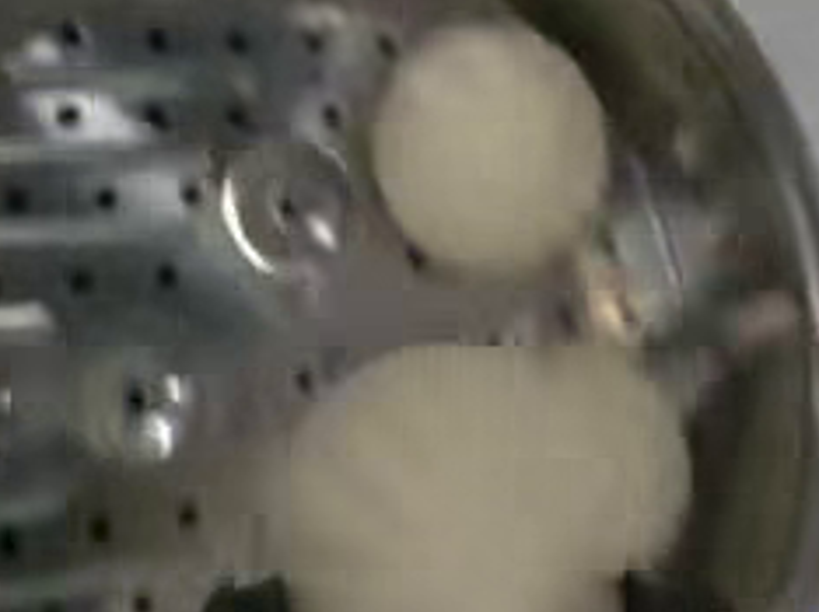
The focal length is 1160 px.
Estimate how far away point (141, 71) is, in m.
0.33
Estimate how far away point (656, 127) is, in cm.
37.2
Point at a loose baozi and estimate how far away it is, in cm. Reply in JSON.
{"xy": [491, 148], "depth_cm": 33.7}
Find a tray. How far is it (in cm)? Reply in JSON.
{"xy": [36, 337], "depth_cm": 31.6}
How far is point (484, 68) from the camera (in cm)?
34.1
